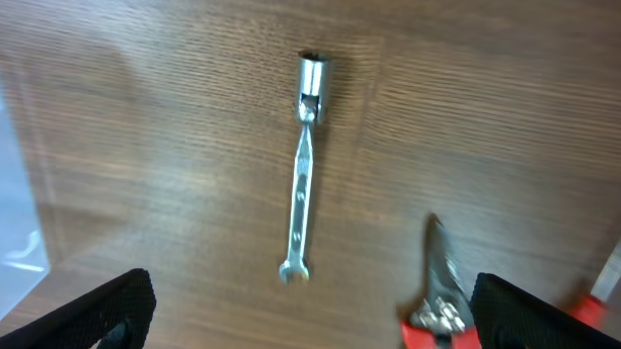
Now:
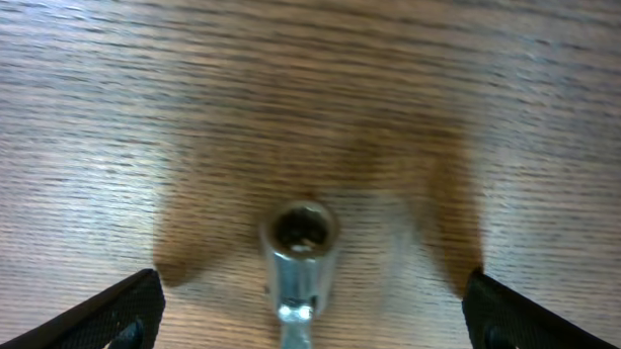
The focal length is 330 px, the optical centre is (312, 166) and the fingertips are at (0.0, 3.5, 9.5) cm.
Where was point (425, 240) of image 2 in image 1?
[382, 91]
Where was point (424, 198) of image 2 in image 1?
[378, 61]
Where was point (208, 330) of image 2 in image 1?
[250, 153]
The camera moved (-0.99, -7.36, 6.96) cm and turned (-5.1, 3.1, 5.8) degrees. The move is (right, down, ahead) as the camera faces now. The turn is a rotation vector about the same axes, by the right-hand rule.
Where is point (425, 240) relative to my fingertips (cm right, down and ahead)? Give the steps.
In image 1: (382, 91)
Lens distortion: small
With the camera's turn undone = (382, 91) rotated by (5.1, -3.1, -5.8) degrees = (356, 54)
Parallax in y = 54 − 240 = -186 px
Pixels from centre = 54 − 166 = -112 px
Depth = (focal length × move down − pixels from centre × move ahead) ÷ parallax = (330 × (-7.36) − (-112) × 6.96) ÷ (-186) = (-2428.8 − (-779.52)) ÷ (-186) = -1649.28 ÷ (-186) = 8.9 cm
Right of the camera = (x − centre x) × depth ÷ focal length = (425 − 312) × 8.9 ÷ 330 = 3.0 cm
Down from the camera = (y − centre y) × depth ÷ focal length = (240 − 166) × 8.9 ÷ 330 = 2.0 cm
Offset = (right, down, depth) − fingertips = (3.0, 2.0, 8.9) − (0.0, 3.5, 9.5) = (3.0, -1.5, -0.6) cm
Between the fingers? maybe
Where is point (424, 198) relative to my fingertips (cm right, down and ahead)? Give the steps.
In image 1: (378, 61)
Lens distortion: small
With the camera's turn undone = (378, 61) rotated by (5.1, -3.1, -5.8) degrees = (349, 23)
Parallax in y = 23 − 198 = -175 px
Pixels from centre = 23 − 166 = -143 px
Depth = (focal length × move down − pixels from centre × move ahead) ÷ parallax = (330 × (-7.36) − (-143) × 6.96) ÷ (-175) = (-2428.8 − (-995.28)) ÷ (-175) = -1433.52 ÷ (-175) = 8.2 cm
Right of the camera = (x − centre x) × depth ÷ focal length = (424 − 312) × 8.2 ÷ 330 = 2.8 cm
Down from the camera = (y − centre y) × depth ÷ focal length = (198 − 166) × 8.2 ÷ 330 = 0.8 cm
Offset = (right, down, depth) − fingertips = (2.8, 0.8, 8.2) − (0.0, 3.5, 9.5) = (2.8, -2.7, -1.3) cm
Between the fingers? no
